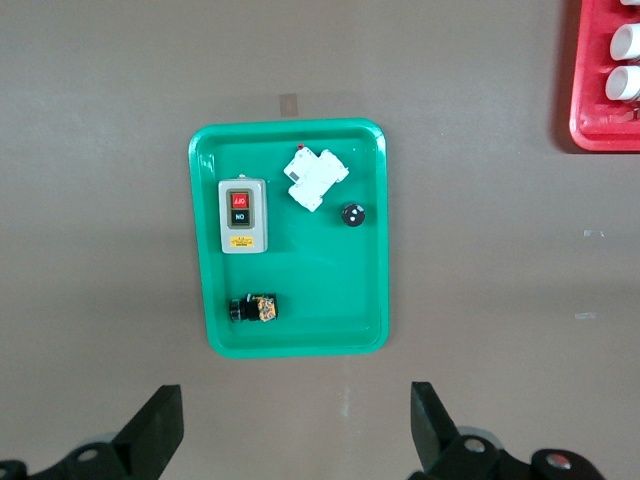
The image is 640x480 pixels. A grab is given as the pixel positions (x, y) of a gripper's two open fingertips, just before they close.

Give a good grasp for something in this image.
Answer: [[336, 222], [367, 203]]

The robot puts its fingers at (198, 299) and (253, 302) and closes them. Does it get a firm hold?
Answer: No

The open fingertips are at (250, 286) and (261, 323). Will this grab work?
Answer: Yes

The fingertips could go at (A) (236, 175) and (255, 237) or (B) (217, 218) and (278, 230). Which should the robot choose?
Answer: B

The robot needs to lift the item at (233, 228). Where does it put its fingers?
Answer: [[217, 214], [274, 213]]

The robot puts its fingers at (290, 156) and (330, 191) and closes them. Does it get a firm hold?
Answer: Yes

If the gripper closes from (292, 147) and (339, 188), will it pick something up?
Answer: Yes

